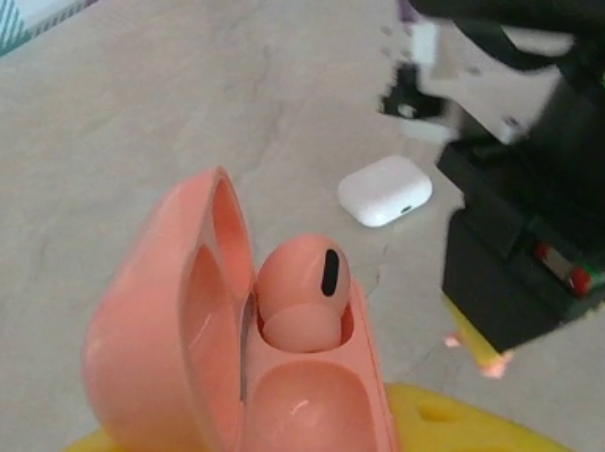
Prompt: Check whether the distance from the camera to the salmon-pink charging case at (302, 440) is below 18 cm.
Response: Yes.

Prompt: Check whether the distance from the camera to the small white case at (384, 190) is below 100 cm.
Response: Yes.

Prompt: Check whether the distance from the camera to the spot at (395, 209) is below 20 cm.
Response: No.

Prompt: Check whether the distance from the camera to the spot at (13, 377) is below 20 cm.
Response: No.

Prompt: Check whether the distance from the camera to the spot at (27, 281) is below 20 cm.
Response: No.

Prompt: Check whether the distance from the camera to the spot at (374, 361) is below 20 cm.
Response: Yes.

